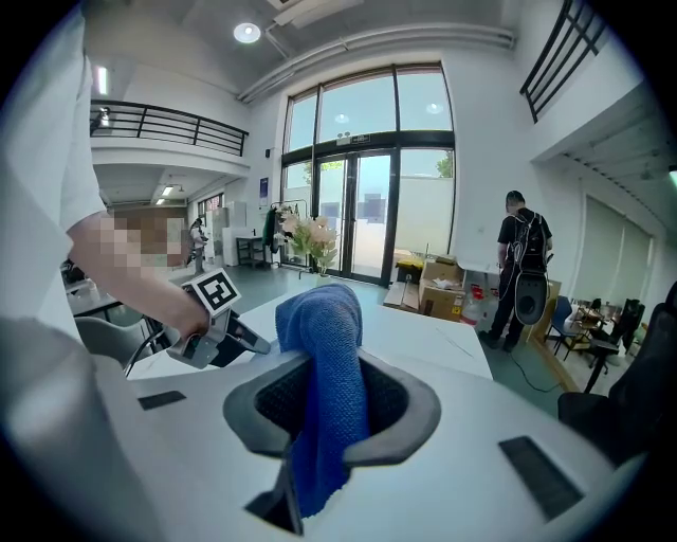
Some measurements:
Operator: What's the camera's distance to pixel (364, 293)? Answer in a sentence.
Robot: The camera is 8.3 ft from pixel (364, 293).
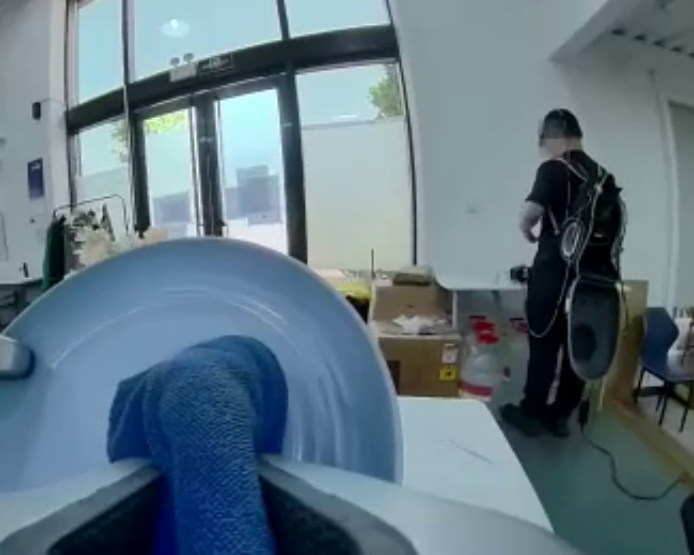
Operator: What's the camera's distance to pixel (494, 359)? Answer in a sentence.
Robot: The camera is 6.0 ft from pixel (494, 359).
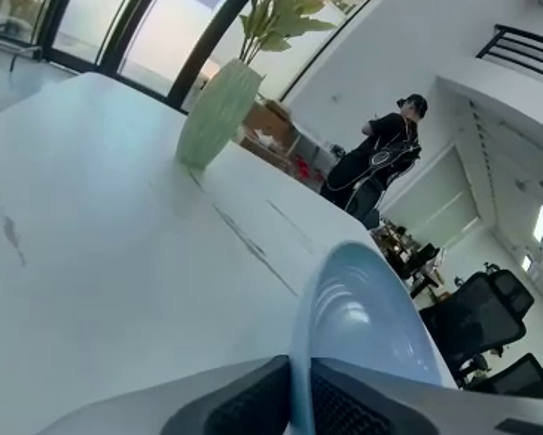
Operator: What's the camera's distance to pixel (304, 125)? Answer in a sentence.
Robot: The camera is 7.7 ft from pixel (304, 125).
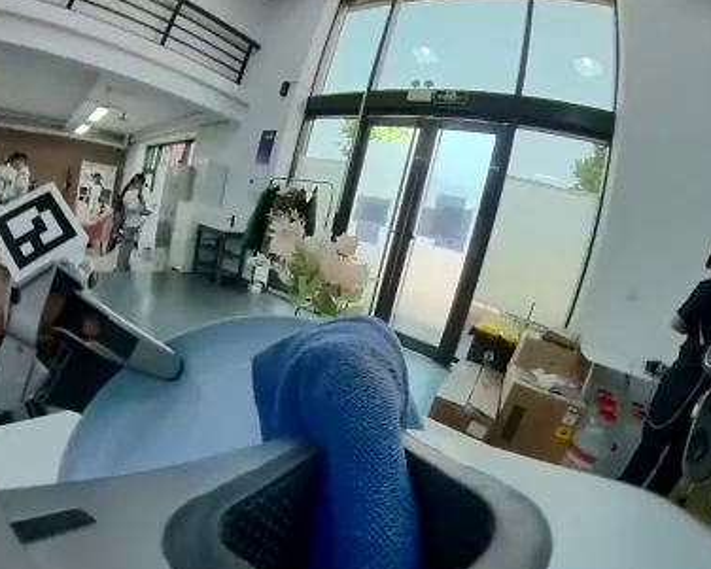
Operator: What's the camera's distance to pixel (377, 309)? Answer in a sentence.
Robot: The camera is 9.9 ft from pixel (377, 309).
